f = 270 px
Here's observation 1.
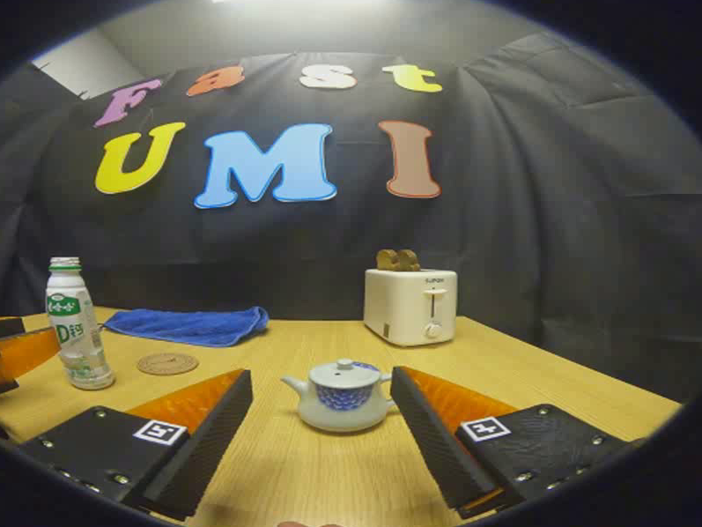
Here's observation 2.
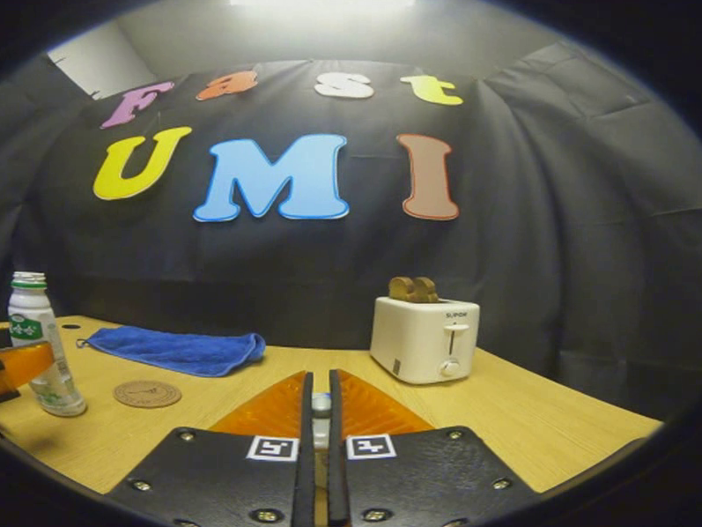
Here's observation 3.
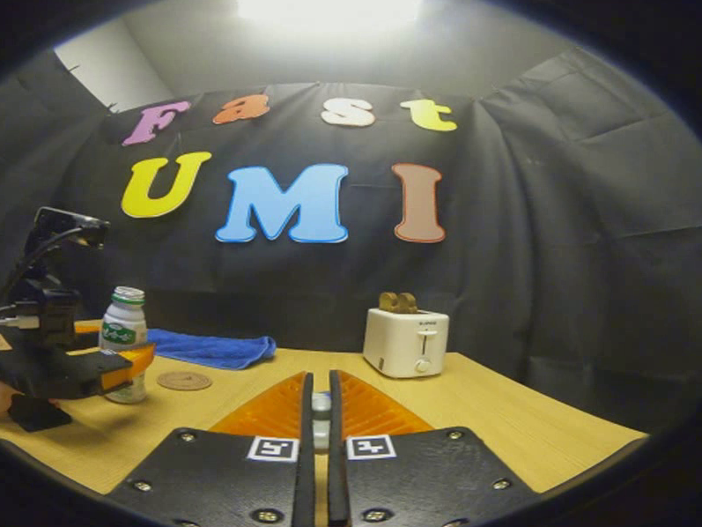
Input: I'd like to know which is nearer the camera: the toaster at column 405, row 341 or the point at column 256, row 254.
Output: toaster at column 405, row 341
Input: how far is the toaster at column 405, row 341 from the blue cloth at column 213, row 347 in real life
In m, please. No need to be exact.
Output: 0.44
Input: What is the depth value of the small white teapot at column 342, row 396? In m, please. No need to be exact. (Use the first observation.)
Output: 0.20
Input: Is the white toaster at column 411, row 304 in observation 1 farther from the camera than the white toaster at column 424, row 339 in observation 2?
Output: Yes
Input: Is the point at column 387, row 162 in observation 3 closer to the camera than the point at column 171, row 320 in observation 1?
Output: No
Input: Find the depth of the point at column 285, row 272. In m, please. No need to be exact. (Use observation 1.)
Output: 0.64
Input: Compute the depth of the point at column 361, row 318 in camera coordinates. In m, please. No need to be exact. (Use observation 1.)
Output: 0.67
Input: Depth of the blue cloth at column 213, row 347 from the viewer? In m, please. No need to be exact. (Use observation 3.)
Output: 0.54
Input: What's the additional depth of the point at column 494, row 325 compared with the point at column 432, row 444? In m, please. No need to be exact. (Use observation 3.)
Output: 0.64
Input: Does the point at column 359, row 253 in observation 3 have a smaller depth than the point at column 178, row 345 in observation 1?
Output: No
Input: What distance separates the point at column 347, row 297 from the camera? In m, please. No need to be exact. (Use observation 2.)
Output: 0.59
